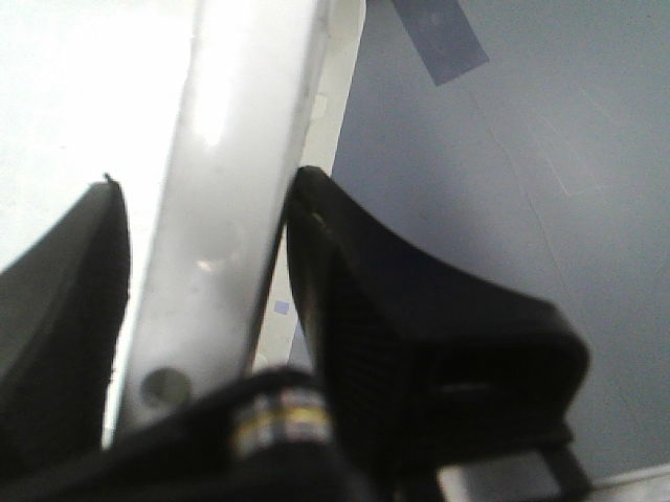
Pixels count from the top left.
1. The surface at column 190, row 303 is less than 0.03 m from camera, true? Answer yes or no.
No
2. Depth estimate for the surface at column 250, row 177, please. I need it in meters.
About 0.090 m
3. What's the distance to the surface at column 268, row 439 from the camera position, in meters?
About 0.054 m
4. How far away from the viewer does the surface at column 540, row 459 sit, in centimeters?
About 6.4 cm
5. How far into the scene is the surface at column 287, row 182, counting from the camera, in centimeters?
About 9.5 cm
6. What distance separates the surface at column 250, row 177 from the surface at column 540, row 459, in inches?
About 2.4 in
